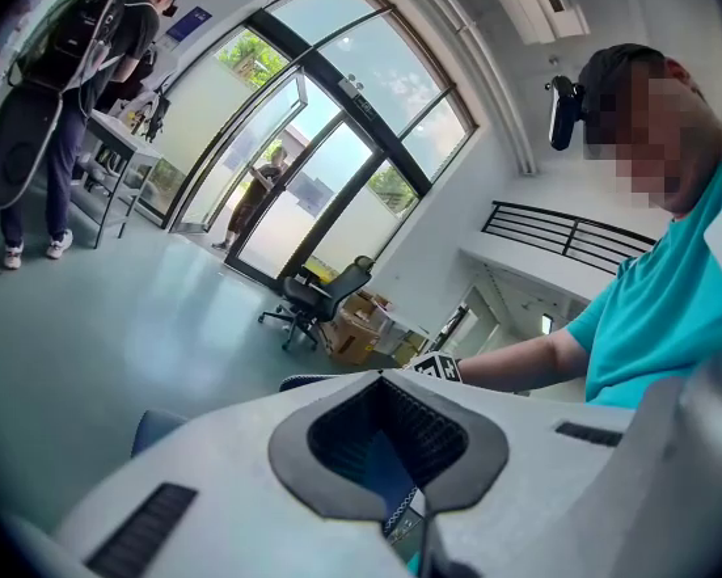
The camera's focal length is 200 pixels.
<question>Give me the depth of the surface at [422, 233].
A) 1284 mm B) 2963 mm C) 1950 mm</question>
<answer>B) 2963 mm</answer>
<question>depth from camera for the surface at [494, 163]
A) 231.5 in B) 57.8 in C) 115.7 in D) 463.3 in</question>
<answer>C) 115.7 in</answer>
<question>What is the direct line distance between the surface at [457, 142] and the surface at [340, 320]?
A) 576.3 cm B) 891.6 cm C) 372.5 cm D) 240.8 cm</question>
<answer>C) 372.5 cm</answer>
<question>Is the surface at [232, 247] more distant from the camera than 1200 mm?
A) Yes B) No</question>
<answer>A) Yes</answer>
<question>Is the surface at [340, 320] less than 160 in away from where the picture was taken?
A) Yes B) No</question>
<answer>A) Yes</answer>
